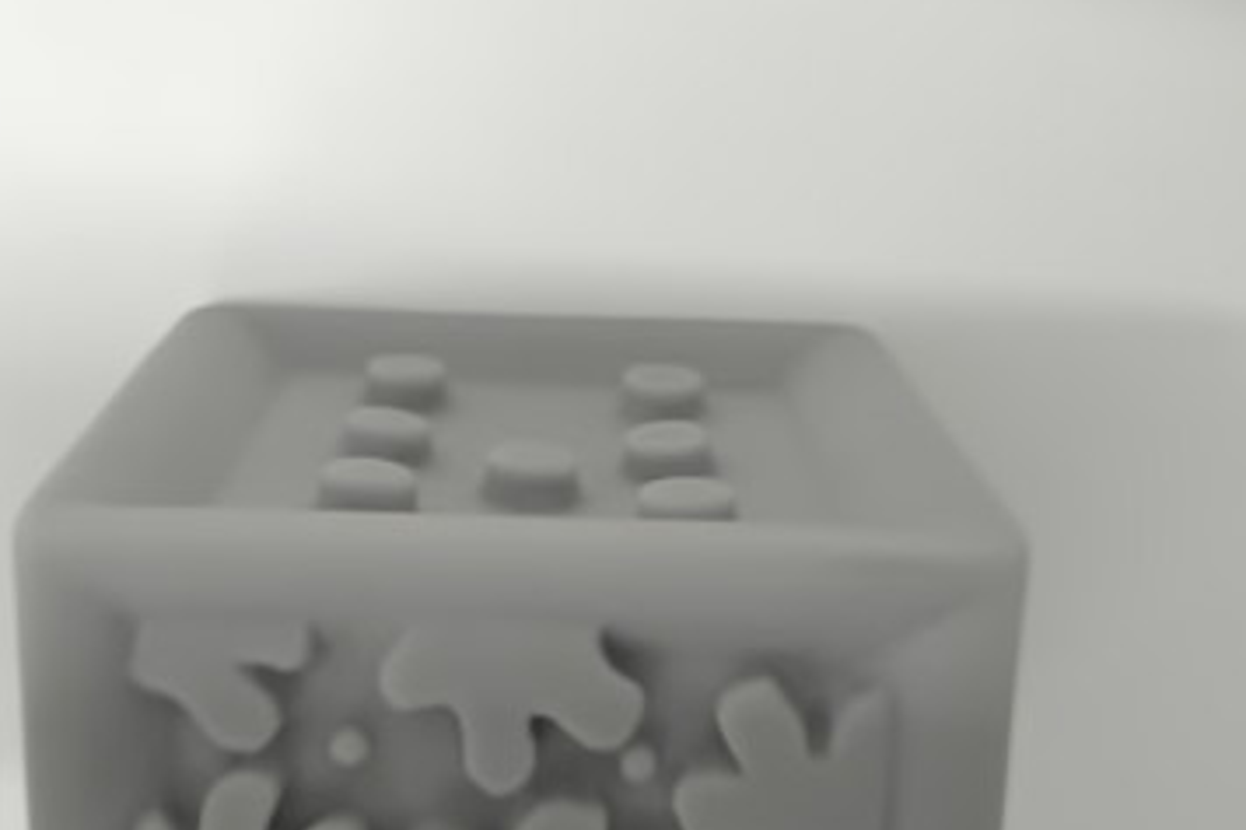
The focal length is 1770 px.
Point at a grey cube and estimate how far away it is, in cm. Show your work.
Pixel: (516, 688)
Opposite edges: (29, 798), (999, 798)
Span in the image = 999 - 29 = 970 px
Real span ≈ 5.4 cm
Depth = focal length × real span / span in the image = 1770 × 5.4 / 970 = 9.9 cm
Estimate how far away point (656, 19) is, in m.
0.14
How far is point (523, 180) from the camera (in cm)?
14.1
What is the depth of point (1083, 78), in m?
0.14
